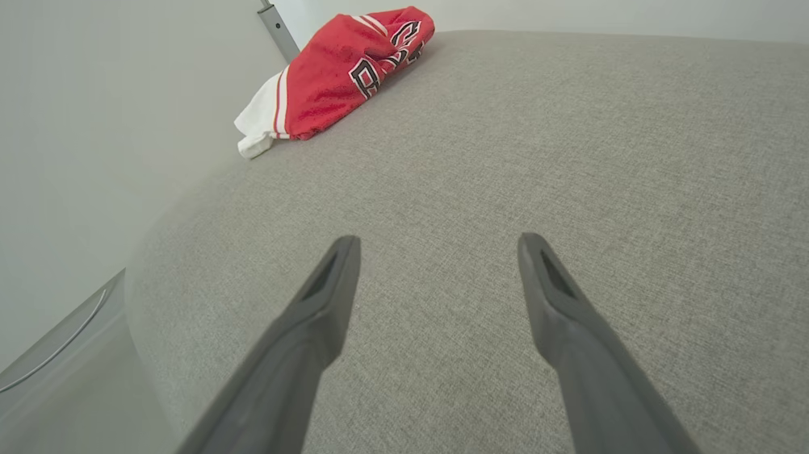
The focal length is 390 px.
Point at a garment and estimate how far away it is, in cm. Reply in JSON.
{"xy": [367, 45], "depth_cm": 37.5}
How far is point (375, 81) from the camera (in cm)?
39.6
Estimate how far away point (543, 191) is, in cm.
22.7
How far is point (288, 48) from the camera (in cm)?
99.5
